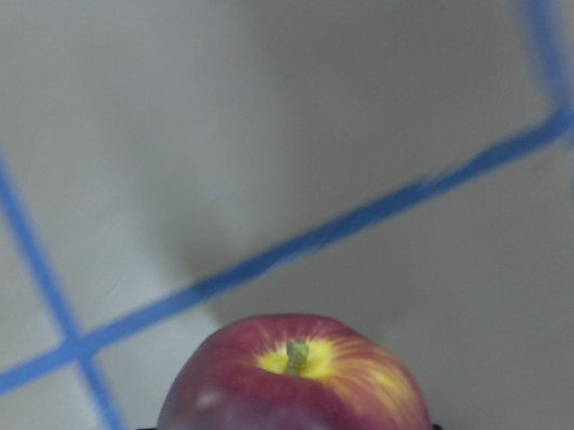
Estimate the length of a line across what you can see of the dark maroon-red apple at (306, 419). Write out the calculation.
Actual span ~ 8.4 cm
Edge pixels: (159, 419), (429, 419)
Apparent span = 429 - 159 = 270 px
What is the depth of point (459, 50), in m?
0.218
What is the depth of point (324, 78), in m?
0.221
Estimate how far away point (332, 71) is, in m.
0.220
